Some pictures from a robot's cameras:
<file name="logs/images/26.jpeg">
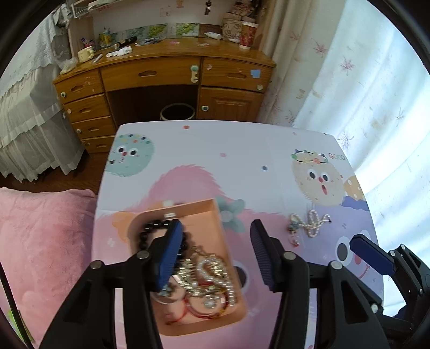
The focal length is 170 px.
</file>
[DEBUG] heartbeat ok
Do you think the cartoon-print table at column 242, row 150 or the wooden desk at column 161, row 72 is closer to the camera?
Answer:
cartoon-print table
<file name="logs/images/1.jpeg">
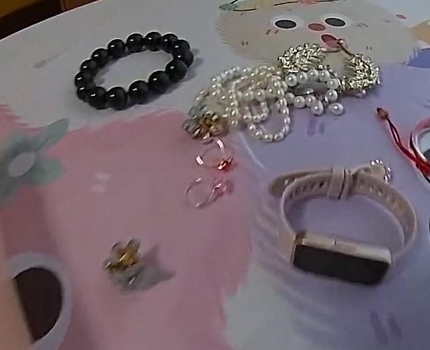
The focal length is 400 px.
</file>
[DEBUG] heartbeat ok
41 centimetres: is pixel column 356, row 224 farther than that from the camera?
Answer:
no
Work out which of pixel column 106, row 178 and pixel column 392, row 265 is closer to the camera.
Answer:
pixel column 392, row 265
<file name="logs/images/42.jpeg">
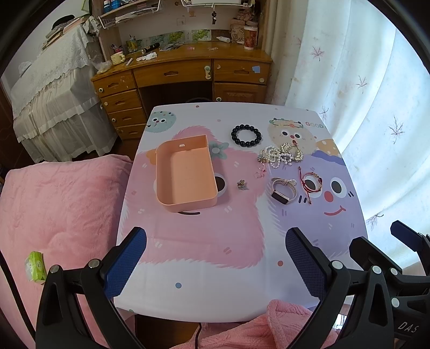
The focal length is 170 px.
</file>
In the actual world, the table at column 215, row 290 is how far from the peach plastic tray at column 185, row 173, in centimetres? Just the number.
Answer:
28.1
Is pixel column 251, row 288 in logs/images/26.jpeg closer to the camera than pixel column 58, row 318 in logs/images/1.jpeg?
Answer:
no
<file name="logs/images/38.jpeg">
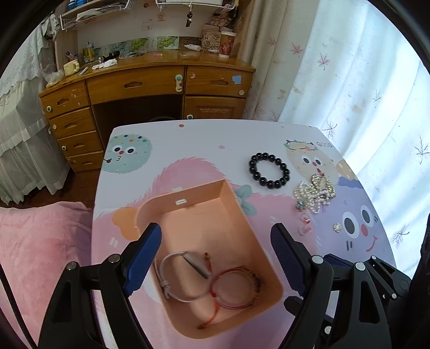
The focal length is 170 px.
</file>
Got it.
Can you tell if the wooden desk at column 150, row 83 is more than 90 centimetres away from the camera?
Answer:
no
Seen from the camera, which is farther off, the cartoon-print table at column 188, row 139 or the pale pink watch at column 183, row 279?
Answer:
cartoon-print table
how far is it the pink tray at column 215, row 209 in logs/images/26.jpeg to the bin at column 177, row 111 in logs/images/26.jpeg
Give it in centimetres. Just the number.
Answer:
104.9
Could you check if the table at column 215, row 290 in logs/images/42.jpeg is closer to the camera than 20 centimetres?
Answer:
no
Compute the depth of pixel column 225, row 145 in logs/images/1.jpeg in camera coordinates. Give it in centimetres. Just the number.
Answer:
23.7
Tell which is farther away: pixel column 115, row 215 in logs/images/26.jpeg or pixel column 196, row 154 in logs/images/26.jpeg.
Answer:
pixel column 196, row 154 in logs/images/26.jpeg
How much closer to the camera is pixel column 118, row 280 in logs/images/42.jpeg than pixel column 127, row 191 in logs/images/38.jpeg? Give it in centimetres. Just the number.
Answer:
18.4
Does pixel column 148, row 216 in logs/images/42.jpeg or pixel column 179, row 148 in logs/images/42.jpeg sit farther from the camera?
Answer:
pixel column 179, row 148 in logs/images/42.jpeg
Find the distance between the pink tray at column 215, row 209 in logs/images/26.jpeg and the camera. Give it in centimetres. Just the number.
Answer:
22.9
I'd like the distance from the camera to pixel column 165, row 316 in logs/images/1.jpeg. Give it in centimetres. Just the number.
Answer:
17.1
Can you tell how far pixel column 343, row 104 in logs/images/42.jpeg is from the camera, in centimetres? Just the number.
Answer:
37.7
